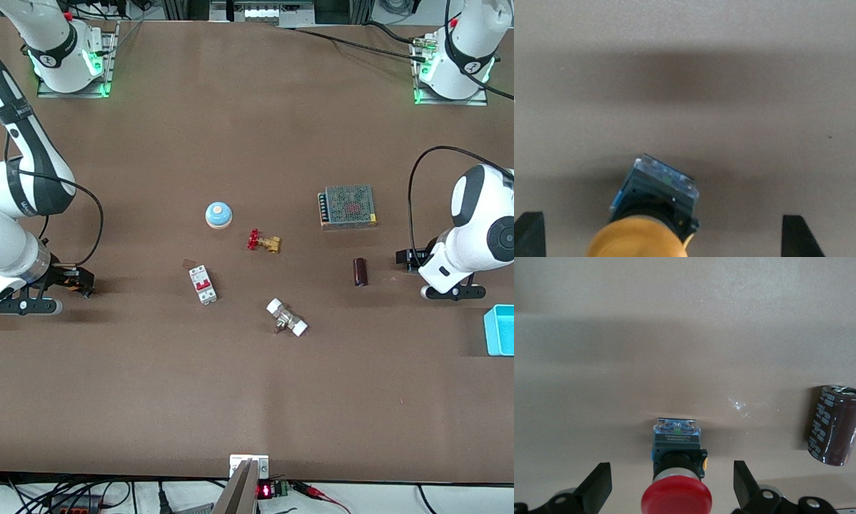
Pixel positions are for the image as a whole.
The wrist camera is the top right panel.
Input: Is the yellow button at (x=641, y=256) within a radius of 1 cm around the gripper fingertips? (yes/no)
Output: no
